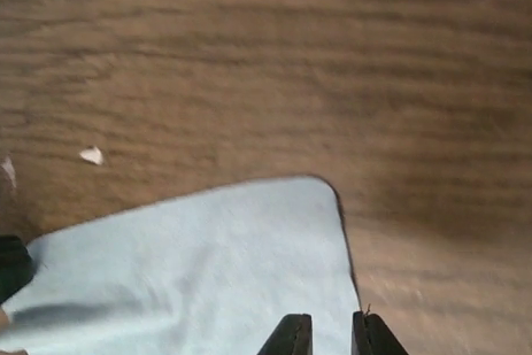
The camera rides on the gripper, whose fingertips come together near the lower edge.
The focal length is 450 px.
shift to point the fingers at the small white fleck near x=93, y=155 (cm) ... left by 7.7, then up by 1.6
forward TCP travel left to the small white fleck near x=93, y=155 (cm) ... 6.2
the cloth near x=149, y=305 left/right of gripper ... left
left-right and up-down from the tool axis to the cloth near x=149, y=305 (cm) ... left by 6.1, then down by 3.2
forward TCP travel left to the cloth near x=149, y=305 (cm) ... 4.7
